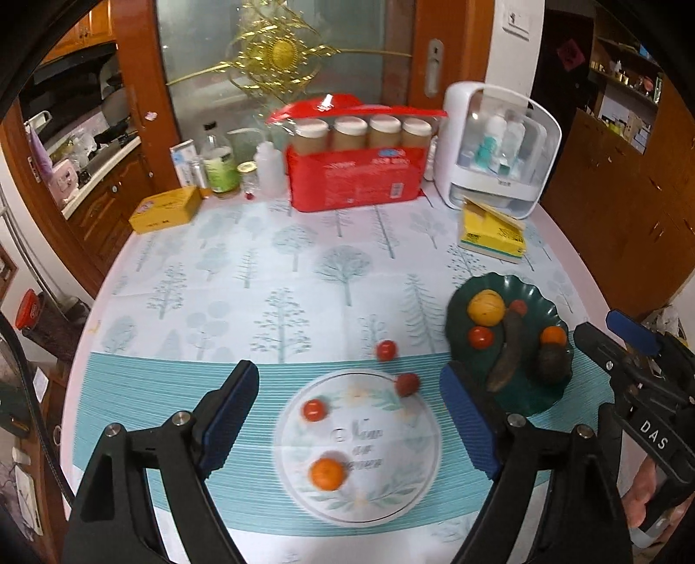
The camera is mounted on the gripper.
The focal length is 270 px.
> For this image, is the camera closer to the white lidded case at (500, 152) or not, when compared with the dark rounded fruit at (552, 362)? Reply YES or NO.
NO
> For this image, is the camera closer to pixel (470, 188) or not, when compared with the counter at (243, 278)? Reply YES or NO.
NO
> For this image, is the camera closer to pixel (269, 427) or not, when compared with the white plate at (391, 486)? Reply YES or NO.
NO
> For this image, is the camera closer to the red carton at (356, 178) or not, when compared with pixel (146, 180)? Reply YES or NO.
YES
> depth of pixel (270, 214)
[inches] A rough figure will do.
21 in
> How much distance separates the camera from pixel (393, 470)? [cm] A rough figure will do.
26 cm
